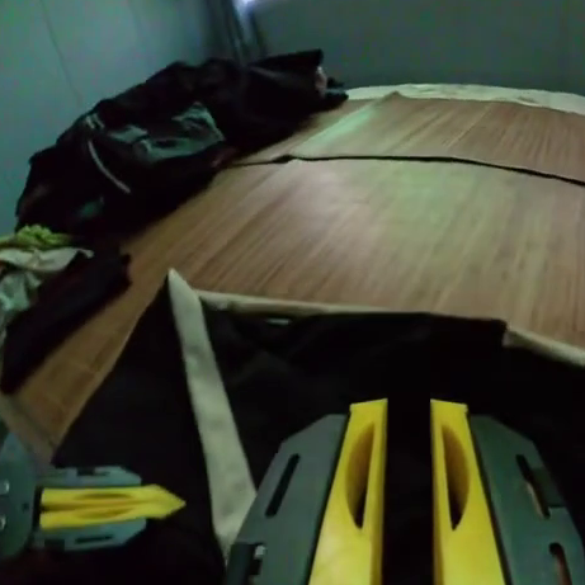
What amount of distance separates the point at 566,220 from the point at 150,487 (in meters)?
0.588

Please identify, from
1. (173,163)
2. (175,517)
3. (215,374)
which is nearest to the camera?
(175,517)

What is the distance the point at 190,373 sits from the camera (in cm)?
34.5

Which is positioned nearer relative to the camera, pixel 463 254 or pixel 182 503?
pixel 182 503

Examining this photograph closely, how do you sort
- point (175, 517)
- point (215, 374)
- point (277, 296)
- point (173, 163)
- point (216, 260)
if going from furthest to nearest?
point (173, 163) → point (216, 260) → point (277, 296) → point (215, 374) → point (175, 517)

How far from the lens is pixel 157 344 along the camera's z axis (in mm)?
419

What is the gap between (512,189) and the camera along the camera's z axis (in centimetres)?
49.9

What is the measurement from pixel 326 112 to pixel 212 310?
1.010 meters

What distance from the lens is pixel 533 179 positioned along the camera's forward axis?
51.4cm

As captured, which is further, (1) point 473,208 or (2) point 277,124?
(2) point 277,124

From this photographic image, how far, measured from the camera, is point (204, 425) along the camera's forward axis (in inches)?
11.65

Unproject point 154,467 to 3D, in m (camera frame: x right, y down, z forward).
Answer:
(-0.136, 0.144, 0.294)

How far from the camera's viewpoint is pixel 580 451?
0.491 feet

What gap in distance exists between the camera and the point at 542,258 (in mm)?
358

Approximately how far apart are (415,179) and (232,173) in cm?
48.0

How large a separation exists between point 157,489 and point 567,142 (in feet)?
3.117

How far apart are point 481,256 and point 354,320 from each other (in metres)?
0.193

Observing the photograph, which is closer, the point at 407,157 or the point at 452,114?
the point at 407,157

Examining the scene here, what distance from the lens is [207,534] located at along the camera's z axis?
0.223 m

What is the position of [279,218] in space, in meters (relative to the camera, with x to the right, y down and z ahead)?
(-0.024, -0.122, 0.615)

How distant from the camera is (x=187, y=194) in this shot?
0.891 m

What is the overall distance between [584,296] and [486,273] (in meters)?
0.114

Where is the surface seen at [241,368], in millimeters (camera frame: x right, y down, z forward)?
(-49, 69, 337)
